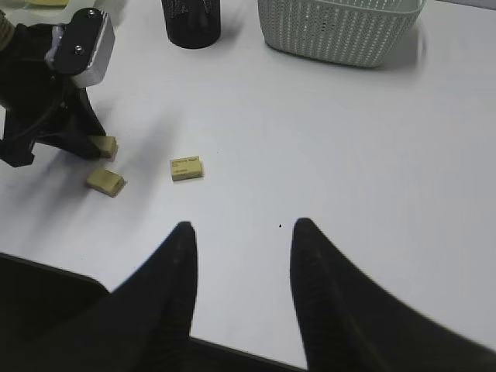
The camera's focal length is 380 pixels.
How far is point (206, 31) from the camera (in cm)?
50.3
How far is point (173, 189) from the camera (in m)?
0.386
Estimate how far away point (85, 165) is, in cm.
39.9
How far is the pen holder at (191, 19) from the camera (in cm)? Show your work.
Actual span: about 7.1 cm
Edge pixels: (166, 24), (220, 24)
Apparent span = 220 - 166 = 54 px
Distance from the camera = focal length * actual span / apparent span = 380 * 7.1 / 54 = 50.0 cm
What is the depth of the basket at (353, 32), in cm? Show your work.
Actual span: about 17.4 cm
Edge pixels: (263, 33), (404, 33)
Apparent span = 404 - 263 = 141 px
Distance from the camera = focal length * actual span / apparent span = 380 * 17.4 / 141 = 46.9 cm
